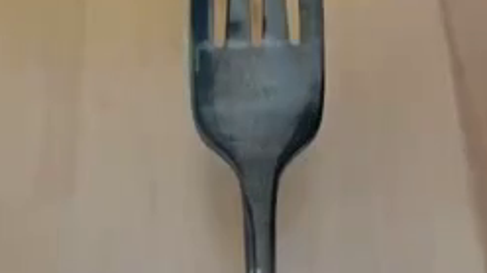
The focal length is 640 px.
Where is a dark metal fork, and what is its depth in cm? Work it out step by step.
Pixel: (256, 77)
Edges: (193, 81), (323, 81)
Span in pixels = 323 - 193 = 130 px
Actual span ≈ 2.1 cm
Depth = focal length × actual span / span in pixels = 640 × 2.1 / 130 = 10.3 cm
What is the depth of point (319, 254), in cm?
13.7
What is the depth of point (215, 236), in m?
0.140
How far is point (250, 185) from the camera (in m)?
0.102
